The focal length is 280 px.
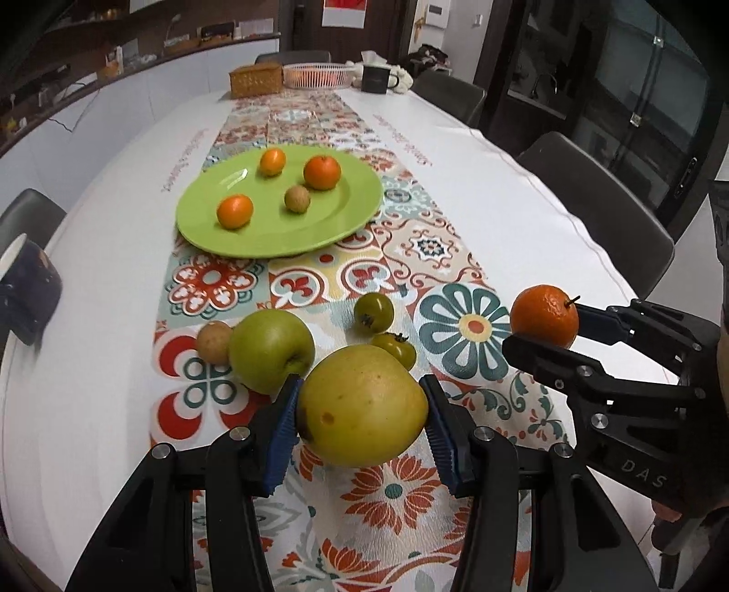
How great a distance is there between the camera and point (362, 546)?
11.4 cm

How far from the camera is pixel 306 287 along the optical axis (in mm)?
212

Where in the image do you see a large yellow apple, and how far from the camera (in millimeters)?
(362, 405), 88 millimeters

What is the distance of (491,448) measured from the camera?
0.222 feet

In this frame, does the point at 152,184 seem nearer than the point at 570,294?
No

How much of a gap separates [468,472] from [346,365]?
0.06 m

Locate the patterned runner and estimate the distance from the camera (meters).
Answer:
(318, 282), 0.216 meters

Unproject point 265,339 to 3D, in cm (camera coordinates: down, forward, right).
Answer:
(1.5, 13.4, -4.8)

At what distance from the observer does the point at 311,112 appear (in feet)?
1.61

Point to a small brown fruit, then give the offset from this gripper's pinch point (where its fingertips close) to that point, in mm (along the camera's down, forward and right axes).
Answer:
[213, 342], offset (-15, 23, -89)

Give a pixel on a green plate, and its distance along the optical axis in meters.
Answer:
[273, 237], 0.222 meters

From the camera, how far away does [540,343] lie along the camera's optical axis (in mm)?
111

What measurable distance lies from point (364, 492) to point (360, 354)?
91mm

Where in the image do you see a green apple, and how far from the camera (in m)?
[270,349], 0.134 m

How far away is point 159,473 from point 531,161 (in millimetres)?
653

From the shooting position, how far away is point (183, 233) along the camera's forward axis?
0.21 m

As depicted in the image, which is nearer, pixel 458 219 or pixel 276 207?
pixel 276 207

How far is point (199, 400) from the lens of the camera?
0.15m

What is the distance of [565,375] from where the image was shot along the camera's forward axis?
93 millimetres

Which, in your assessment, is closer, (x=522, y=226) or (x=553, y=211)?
(x=522, y=226)

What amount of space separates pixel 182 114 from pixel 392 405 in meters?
0.92

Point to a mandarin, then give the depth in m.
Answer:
(544, 321), 0.117 m

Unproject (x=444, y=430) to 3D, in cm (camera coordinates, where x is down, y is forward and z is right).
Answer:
(4.0, 8.4, 2.8)
